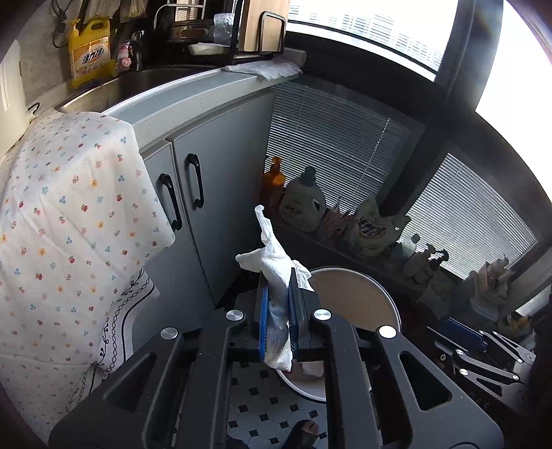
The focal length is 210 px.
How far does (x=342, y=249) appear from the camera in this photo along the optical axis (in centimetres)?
78.0

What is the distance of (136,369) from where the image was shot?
0.142 ft

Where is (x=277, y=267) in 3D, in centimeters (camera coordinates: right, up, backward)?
(0.1, -2.4, -10.8)

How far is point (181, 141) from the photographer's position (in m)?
0.278

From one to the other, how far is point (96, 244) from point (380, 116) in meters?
0.698

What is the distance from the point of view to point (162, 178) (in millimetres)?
272

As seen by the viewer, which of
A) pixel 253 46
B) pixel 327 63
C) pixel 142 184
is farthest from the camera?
pixel 327 63

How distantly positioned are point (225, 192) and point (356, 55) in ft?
1.721

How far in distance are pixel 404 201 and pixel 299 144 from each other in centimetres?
42.6

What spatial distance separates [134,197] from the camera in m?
0.203

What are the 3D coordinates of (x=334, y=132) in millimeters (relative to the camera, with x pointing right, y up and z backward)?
(188, 286, -624)

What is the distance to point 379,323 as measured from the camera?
1.124 ft

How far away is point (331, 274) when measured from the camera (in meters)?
0.373

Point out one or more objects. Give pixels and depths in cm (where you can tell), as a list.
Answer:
- floral cloth [69, 214]
- crumpled white tissue [272, 259]: 11.1 cm
- white trash bin [386, 294]: 33.7 cm

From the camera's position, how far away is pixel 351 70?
0.459 meters

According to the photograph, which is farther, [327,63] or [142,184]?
[327,63]

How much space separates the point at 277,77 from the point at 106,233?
42.7 cm

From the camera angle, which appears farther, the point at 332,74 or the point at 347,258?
the point at 347,258
